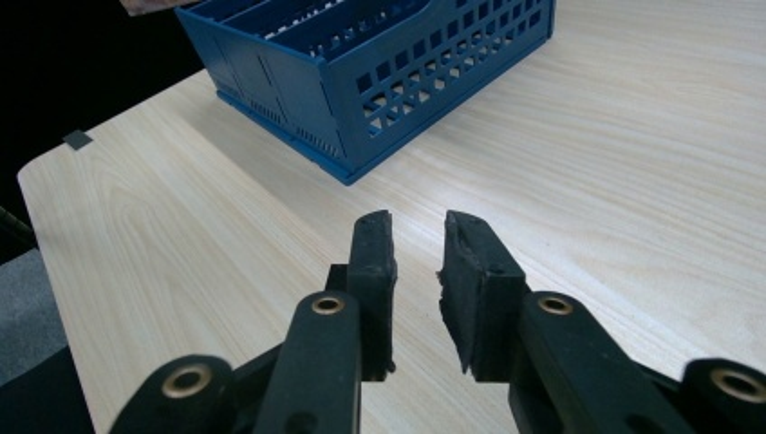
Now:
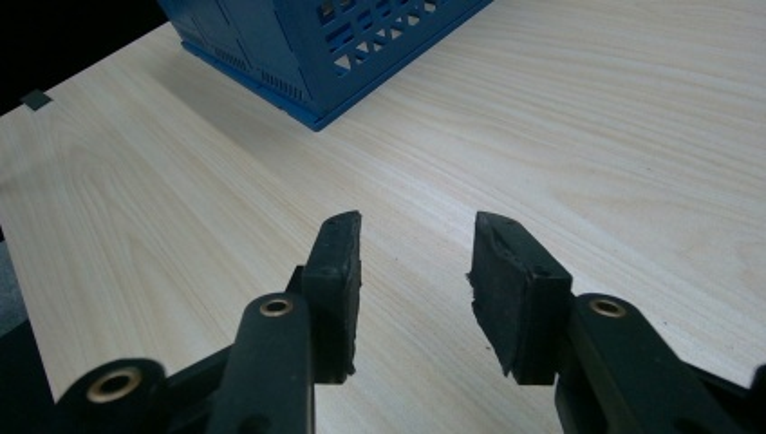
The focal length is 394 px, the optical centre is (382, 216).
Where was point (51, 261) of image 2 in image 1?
[93, 300]
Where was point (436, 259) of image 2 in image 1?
hidden
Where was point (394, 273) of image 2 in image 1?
[425, 329]
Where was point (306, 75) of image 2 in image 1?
[342, 136]
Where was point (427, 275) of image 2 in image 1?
hidden
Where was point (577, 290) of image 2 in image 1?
hidden
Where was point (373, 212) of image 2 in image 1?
[403, 267]
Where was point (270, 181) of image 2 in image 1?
[304, 232]
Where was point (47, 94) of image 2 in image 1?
[88, 135]
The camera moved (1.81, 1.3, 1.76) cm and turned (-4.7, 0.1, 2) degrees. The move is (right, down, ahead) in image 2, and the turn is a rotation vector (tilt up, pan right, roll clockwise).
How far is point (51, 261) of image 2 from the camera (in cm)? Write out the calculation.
Same point in image 1: (93, 300)
Lens distortion: small
Without the rotation = (93, 300) rotated by (4.7, -0.1, -2) degrees = (99, 277)
Shift in x = 99 - 51 = 48 px
Pixels from centre = 99 - 382 = -283 px
Depth = (focal length * move right - pixels from centre * move ahead) / shift = (394 * 1.81 - (-283) * 1.76) / 48 = (713.14 - (-498.08)) / 48 = 1211.22 / 48 = 25.2 cm
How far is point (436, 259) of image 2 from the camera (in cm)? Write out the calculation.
Same point in image 1: hidden, so can't triangulate
Estimated depth ≈ 19.2 cm
